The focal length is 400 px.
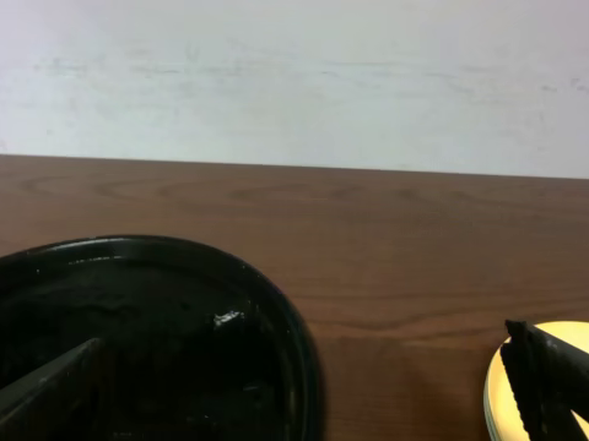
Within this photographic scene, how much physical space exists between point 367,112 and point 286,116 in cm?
11.6

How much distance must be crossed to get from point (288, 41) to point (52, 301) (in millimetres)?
411

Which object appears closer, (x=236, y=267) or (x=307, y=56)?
(x=236, y=267)

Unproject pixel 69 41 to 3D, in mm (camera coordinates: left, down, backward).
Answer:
(311, -249, -548)

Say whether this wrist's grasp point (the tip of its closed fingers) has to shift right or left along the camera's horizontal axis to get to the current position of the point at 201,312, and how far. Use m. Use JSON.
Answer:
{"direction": "left", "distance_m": 0.079}

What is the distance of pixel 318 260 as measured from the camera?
40.9 cm

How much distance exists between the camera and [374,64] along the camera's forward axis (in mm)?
532

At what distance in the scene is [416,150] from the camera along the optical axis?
58.7cm

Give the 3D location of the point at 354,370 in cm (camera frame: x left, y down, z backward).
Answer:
(-4.4, 11.1, -29.3)

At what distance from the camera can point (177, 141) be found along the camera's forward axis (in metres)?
0.61

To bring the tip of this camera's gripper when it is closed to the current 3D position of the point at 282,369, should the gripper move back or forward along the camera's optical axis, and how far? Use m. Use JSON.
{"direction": "forward", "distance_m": 0.192}

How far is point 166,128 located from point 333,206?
28.6cm

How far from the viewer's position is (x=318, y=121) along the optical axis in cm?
57.6

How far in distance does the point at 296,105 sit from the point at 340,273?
11.08 inches

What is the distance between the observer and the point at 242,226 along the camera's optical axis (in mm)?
465

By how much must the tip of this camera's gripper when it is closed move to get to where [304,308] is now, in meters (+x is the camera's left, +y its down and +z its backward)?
(-0.009, 0.042, -0.255)

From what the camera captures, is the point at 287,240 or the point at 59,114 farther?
the point at 59,114

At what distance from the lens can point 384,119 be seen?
1.864 ft

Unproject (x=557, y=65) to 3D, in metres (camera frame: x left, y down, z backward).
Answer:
(-0.348, -0.205, -0.517)

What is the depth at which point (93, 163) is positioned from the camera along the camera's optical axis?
0.62m

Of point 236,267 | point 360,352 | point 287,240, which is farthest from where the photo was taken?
point 287,240

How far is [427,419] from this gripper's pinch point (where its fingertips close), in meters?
0.21

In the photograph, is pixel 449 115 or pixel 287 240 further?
pixel 449 115

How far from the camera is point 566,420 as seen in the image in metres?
0.08

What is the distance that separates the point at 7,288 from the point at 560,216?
2.001 ft

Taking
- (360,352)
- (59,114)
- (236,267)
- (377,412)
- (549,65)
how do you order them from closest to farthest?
(377,412) < (360,352) < (236,267) < (549,65) < (59,114)

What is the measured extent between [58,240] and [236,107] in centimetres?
29.0
